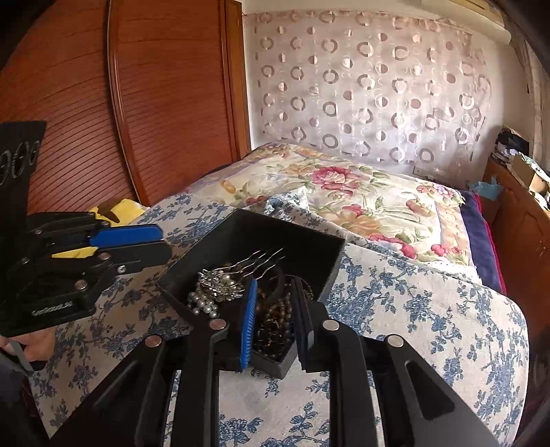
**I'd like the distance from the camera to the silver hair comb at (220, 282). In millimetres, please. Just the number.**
196

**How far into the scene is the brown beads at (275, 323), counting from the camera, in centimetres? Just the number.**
16.9

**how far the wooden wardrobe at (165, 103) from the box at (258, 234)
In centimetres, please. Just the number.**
92.7

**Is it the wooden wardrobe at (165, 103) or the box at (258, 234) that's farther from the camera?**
wooden wardrobe

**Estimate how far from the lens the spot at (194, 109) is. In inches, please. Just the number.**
36.2

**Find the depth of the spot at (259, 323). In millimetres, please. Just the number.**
171

